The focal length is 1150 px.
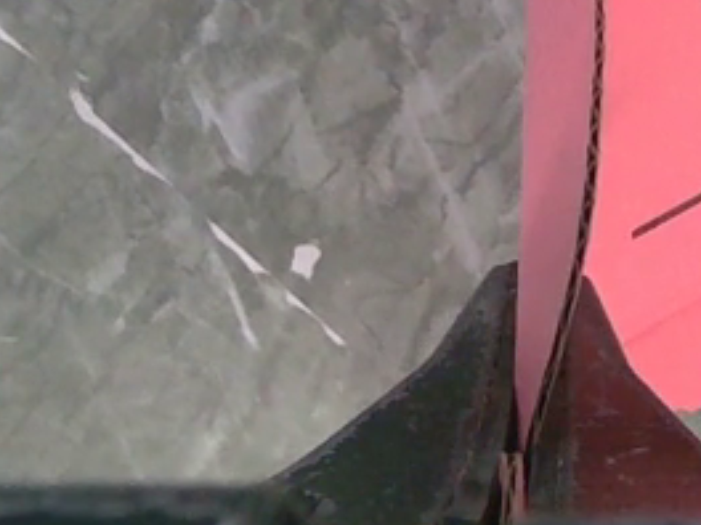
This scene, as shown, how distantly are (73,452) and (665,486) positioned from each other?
8.44 inches

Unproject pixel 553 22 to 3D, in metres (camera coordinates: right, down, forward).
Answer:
(0.023, -0.027, 0.125)

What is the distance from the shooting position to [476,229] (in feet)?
0.906

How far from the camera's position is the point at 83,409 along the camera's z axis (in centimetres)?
27.5

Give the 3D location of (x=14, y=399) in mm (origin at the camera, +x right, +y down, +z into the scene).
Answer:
(-71, 29, 274)

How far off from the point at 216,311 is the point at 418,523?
0.204 meters

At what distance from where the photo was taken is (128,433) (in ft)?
0.907

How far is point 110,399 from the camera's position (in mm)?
275

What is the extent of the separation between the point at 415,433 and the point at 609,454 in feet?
0.052

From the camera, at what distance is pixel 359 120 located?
0.894 ft

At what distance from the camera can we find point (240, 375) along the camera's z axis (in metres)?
0.276

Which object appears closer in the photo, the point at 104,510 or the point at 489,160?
the point at 104,510

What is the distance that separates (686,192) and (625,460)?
12.0 centimetres

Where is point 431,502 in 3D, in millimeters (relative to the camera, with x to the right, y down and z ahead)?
(6, 16, 78)

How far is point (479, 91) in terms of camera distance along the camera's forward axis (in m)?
0.273

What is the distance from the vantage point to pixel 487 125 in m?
0.274

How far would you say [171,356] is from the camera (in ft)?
0.903

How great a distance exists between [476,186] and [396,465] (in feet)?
0.635

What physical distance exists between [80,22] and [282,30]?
0.142 feet
